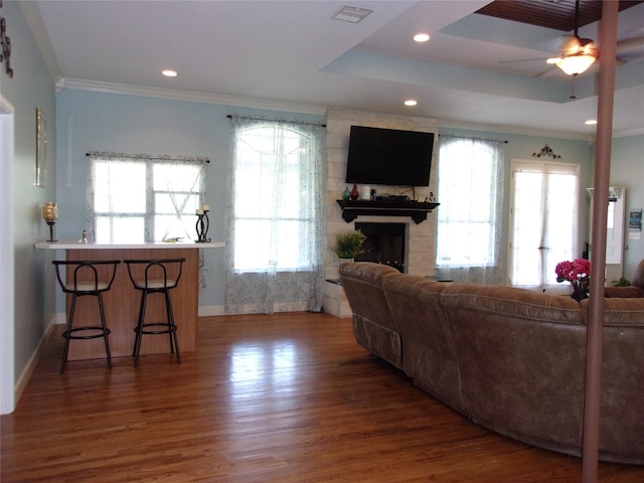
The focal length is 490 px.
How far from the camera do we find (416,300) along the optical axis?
3.36 metres

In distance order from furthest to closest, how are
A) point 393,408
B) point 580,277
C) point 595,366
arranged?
point 580,277 → point 393,408 → point 595,366

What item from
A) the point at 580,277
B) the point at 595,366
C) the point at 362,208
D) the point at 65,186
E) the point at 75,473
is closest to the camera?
the point at 595,366

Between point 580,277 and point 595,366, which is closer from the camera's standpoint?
point 595,366

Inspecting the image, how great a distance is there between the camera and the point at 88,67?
5.35 m

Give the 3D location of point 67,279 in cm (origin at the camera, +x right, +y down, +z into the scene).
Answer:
(-229, 34, 438)

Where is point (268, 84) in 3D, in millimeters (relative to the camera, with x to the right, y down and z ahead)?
(-645, -1888, 5828)

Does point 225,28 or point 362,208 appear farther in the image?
point 362,208

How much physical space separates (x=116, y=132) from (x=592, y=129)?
24.4 feet

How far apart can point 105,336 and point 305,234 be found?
3.30 meters

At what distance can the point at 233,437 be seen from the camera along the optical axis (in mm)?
3006

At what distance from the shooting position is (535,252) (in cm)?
851

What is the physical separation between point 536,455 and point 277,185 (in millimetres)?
4809

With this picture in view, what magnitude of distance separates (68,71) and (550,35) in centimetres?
537

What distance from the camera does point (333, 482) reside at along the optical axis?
8.21 ft

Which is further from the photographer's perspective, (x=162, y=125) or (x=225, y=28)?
(x=162, y=125)

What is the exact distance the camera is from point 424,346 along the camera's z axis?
3.59 meters

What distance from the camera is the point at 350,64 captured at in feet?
17.8

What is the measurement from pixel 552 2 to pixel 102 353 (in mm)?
5361

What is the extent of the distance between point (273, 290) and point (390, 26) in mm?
3724

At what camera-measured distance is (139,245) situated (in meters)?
4.45

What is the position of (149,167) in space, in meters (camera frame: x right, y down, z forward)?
(-2.22, -0.95, 6.25)

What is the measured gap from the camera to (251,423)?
3219 millimetres
